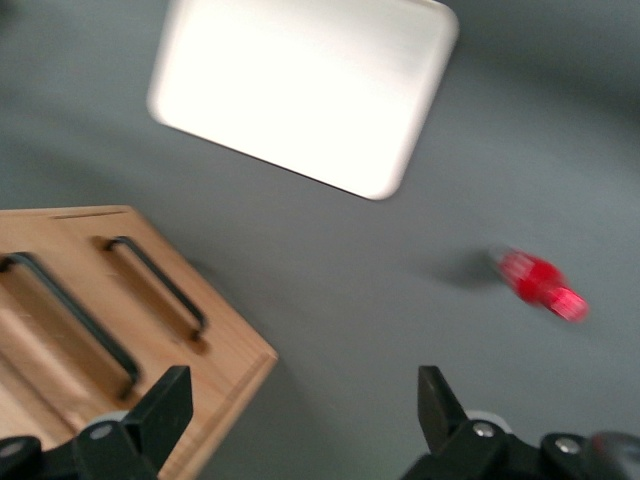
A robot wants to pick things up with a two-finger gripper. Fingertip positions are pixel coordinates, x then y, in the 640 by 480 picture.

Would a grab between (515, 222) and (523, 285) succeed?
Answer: No

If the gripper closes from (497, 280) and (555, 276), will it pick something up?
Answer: No

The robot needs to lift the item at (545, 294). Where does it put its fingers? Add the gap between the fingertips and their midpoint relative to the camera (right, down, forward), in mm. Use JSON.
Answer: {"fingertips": [[554, 264], [561, 329]], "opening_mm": 73, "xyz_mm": [248, 61, 406]}

